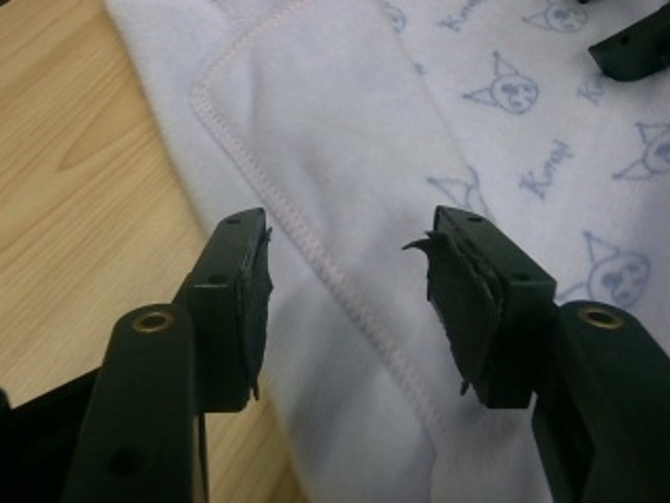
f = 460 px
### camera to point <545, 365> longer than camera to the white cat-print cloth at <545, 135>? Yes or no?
no

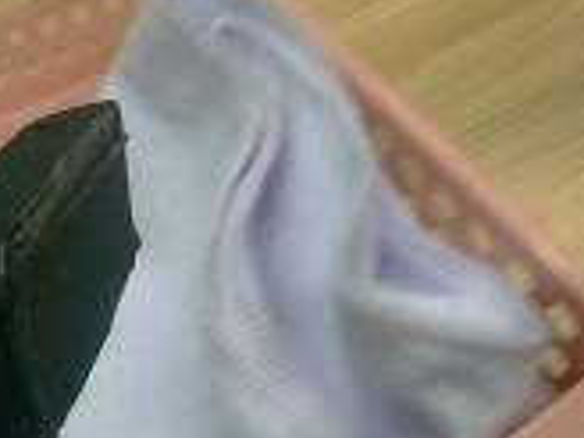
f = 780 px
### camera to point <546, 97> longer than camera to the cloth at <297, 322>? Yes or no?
yes

